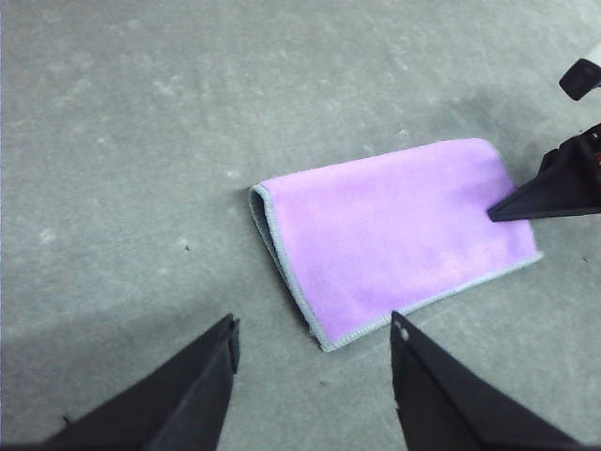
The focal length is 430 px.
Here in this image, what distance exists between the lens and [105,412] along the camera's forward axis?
0.251 ft

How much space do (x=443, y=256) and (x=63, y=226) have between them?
270mm

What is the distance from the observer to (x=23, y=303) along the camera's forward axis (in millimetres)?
238

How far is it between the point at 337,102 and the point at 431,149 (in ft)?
0.315

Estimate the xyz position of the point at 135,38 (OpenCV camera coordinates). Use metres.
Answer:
(-0.147, -0.155, 0.356)

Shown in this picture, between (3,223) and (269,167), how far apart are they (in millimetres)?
176

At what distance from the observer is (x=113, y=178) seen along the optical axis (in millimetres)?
290

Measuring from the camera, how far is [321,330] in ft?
0.903

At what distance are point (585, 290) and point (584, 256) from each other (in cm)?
3.8

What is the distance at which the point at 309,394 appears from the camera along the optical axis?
0.863 feet

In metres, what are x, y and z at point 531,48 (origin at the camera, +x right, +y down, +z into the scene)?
(0.288, -0.233, 0.566)

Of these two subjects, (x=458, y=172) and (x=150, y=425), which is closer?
(x=150, y=425)

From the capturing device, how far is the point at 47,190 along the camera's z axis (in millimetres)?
272

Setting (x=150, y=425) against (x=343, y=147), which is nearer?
(x=150, y=425)

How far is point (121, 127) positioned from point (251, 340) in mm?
181

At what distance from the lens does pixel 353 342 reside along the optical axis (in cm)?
28.9

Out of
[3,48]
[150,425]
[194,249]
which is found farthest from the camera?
[3,48]

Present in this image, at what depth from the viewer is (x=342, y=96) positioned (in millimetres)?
403

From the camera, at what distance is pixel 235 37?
15.54 inches

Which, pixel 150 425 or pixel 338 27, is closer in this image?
pixel 150 425

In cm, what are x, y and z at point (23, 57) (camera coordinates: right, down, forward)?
(-21.3, -12.3, 31.3)

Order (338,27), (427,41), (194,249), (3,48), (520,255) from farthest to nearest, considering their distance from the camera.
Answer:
1. (427,41)
2. (338,27)
3. (520,255)
4. (3,48)
5. (194,249)

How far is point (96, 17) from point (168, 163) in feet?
0.505
